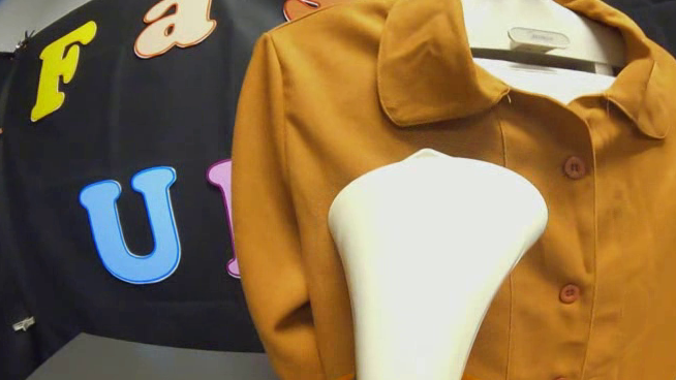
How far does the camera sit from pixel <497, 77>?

20.4 centimeters

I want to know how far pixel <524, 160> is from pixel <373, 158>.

10.3 centimeters

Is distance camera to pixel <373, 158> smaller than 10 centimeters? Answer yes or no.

No

